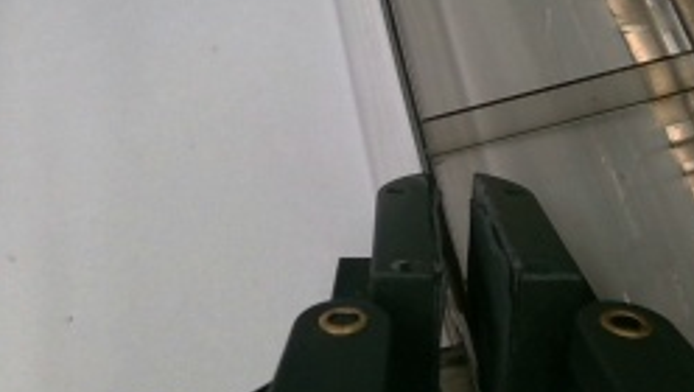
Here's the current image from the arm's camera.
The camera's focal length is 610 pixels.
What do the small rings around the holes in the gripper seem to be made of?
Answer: Brass or a similar metal
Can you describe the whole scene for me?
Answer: Two dark gripper fingers reach in from the bottom of the view, with a small gap between them. On the left is a plain white surface, and on the right is a greyish, shiny, see-through-looking panel crossed by a band with dark edges. Some brownish, glinting patches show near the top right.
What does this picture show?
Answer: It shows a dark two-fingered gripper in front of a plain white surface and a shiny grey panel.
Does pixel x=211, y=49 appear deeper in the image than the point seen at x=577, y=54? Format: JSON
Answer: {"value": true}
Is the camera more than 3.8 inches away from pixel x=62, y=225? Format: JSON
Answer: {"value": true}
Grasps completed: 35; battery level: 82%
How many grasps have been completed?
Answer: 35 grasps have been completed.
